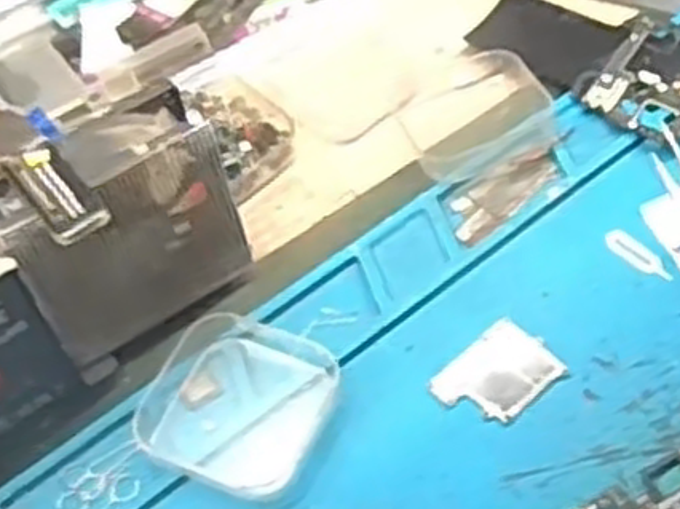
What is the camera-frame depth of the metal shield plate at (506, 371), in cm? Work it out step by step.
Opposite edges: (445, 406), (529, 333)
True size across the view: about 4.3 cm
Apparent size = sqrt((529 - 445)^2 + (406 - 333)^2) = 111 px
Focal length: about 1070 px
Distance = focal length * true size / apparent size = 1070 * 4.3 / 111 = 41.5 cm
